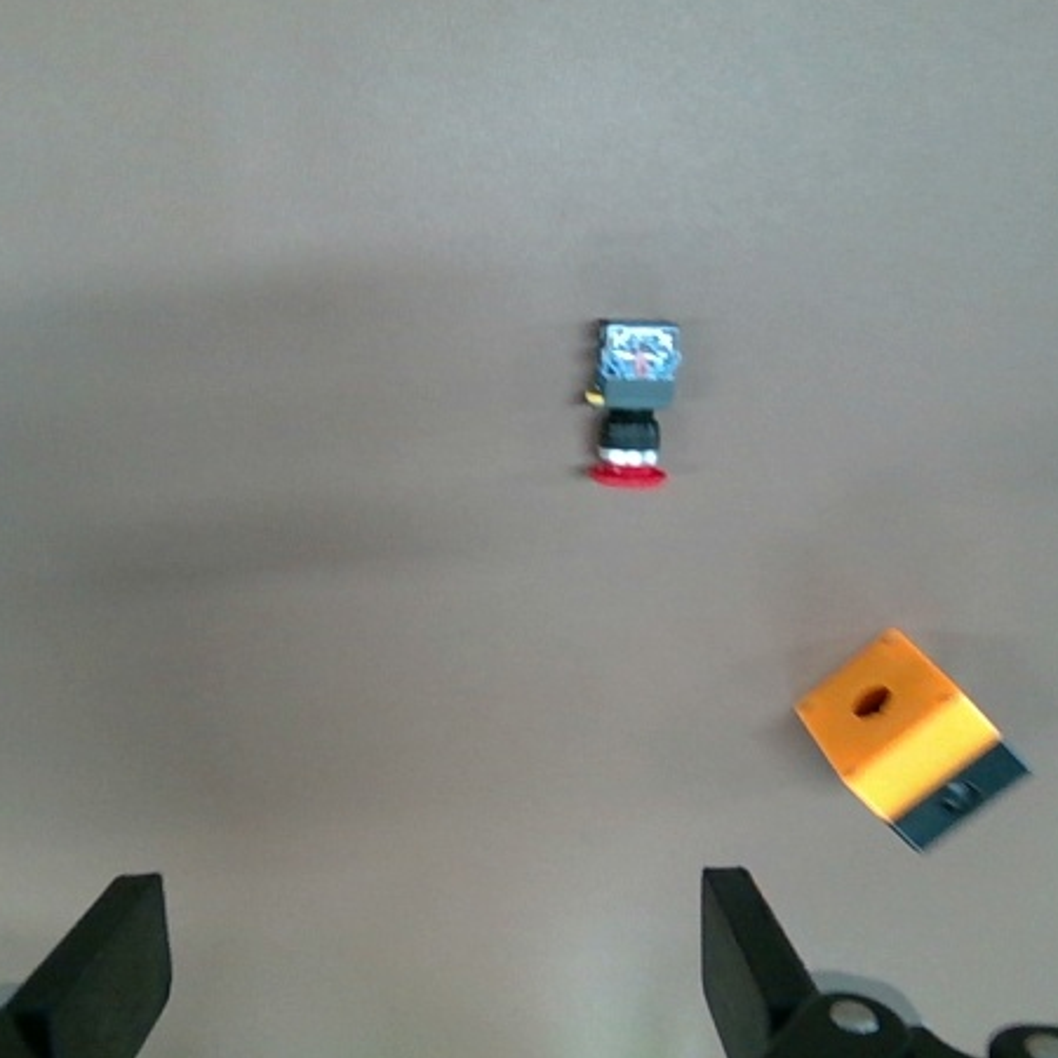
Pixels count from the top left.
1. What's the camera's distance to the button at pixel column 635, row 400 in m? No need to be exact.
roughly 0.42 metres
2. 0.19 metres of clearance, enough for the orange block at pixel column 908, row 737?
yes
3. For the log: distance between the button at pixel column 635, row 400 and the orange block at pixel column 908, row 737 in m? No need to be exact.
roughly 0.21 metres
